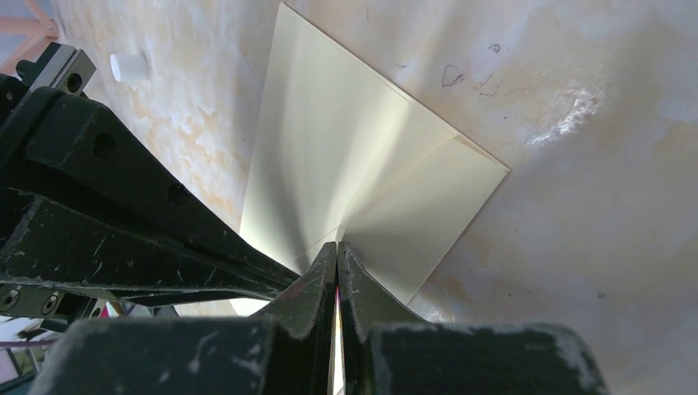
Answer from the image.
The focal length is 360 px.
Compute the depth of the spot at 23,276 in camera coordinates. About 87 mm
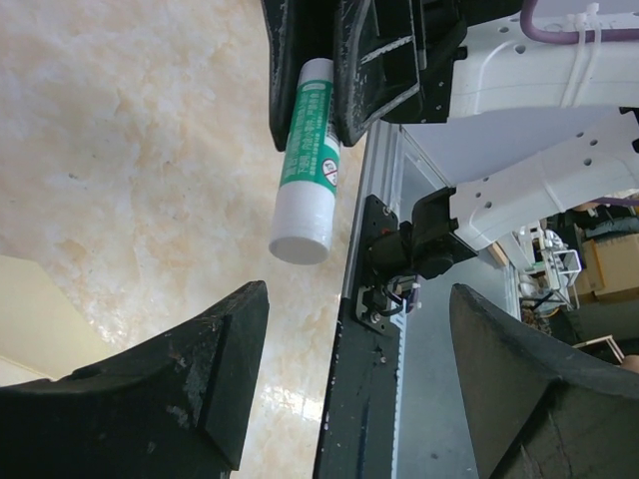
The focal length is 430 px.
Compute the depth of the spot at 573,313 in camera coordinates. About 3906 mm
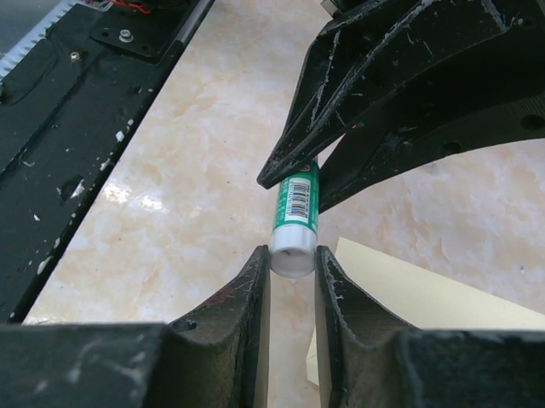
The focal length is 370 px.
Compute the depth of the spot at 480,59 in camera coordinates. About 126 mm
